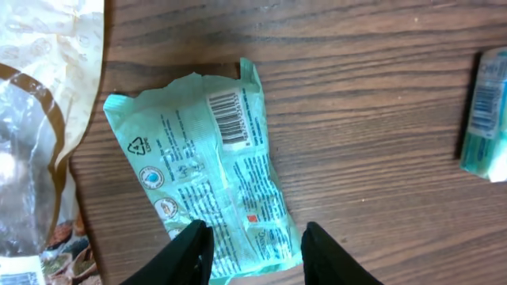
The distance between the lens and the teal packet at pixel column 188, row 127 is 12.1 cm.
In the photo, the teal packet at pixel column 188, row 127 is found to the left of the gripper.
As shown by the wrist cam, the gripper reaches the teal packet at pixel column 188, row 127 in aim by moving up.
